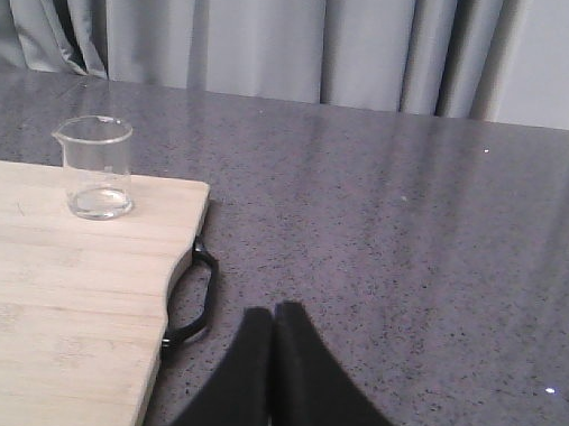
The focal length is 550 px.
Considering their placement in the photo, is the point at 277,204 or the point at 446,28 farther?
the point at 446,28

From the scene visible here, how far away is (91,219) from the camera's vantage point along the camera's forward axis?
15.26 inches

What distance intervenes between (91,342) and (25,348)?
30mm

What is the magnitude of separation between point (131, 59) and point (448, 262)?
519 mm

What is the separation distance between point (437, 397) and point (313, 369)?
239 millimetres

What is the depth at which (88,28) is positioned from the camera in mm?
712

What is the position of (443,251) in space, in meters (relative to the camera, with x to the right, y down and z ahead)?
(0.126, 0.031, 0.439)

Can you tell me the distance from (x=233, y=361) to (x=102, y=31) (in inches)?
28.67

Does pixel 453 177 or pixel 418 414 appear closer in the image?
pixel 418 414

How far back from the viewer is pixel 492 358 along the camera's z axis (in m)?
0.335

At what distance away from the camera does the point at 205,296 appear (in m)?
0.338

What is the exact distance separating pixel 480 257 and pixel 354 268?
0.358 ft

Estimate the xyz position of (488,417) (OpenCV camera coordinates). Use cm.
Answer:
(10.6, 10.7, 29.4)

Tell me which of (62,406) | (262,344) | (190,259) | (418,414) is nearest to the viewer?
(262,344)

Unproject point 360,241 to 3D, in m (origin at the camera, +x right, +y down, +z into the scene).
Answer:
(0.061, 0.023, 0.437)

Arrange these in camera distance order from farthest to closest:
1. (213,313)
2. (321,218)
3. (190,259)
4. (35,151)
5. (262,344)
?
(35,151) → (321,218) → (190,259) → (213,313) → (262,344)

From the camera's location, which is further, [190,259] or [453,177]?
[453,177]

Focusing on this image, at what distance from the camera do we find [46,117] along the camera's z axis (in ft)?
1.971

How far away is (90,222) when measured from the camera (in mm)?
383

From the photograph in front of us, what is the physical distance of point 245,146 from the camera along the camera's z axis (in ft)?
1.940

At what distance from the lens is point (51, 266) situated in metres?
0.334

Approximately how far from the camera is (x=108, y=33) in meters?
0.718

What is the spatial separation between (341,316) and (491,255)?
6.27 inches
